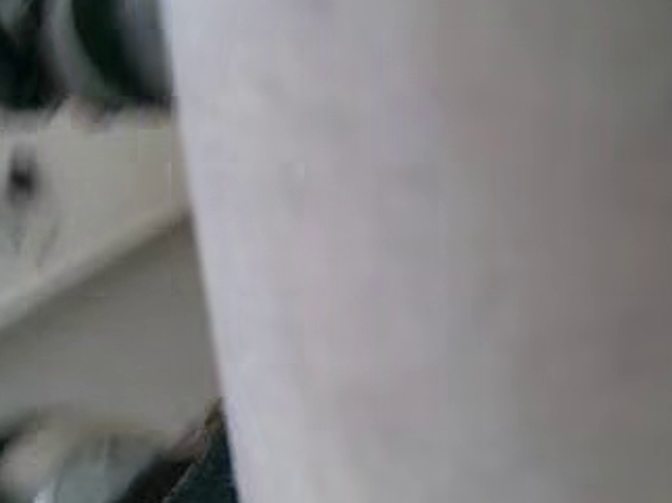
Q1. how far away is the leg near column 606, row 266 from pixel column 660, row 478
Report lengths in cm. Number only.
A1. 1.4

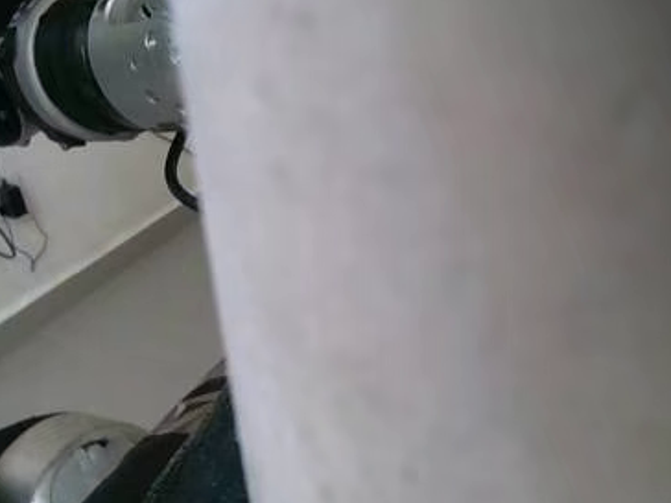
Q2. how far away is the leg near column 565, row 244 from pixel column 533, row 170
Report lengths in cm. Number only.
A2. 0.5

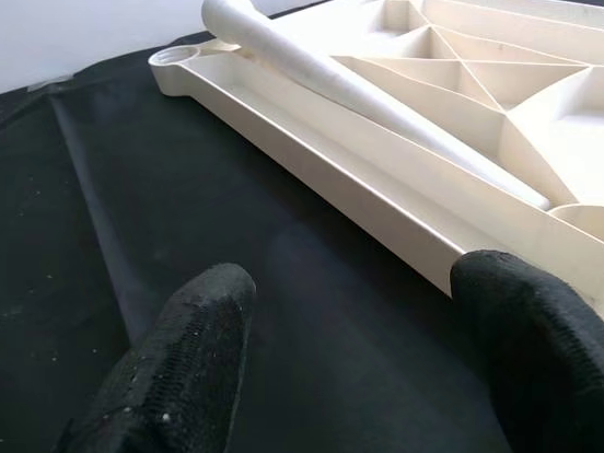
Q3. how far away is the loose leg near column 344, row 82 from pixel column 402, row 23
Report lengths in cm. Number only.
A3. 24.8

